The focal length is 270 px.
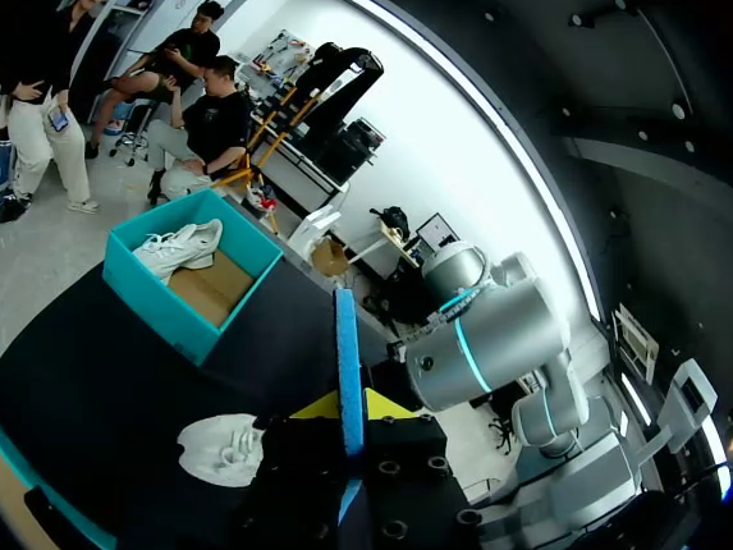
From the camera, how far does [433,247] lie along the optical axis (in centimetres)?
322.2

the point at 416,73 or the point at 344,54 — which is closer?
the point at 344,54

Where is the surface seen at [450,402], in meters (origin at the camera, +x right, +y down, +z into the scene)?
(0.098, 0.145, 0.275)

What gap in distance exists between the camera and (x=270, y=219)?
2.585m

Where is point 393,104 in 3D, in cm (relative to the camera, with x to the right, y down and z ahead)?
(30.9, -188.3, 254.2)

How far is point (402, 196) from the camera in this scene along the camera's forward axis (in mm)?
3025

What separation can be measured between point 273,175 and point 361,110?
1308 millimetres

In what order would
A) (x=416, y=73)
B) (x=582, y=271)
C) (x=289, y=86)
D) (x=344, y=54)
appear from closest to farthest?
(x=344, y=54)
(x=289, y=86)
(x=416, y=73)
(x=582, y=271)

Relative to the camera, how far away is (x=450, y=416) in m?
2.721

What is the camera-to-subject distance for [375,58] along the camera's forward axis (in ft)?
5.388

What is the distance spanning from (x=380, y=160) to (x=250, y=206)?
1.543 meters

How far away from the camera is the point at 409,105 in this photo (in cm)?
254.2

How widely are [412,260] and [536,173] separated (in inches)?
68.41

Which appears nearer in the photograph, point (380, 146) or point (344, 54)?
point (344, 54)

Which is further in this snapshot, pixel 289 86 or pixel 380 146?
pixel 380 146

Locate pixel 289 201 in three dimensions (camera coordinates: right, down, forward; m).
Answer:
(-0.939, -0.914, 3.158)

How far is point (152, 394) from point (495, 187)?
346.1cm

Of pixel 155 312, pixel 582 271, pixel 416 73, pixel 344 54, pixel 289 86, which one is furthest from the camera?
pixel 582 271

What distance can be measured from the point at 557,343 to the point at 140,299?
644 mm

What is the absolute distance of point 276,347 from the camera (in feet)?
2.173

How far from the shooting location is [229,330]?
0.578 m

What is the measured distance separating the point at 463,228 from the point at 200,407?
3254 millimetres

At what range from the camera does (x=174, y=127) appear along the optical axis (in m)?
1.217
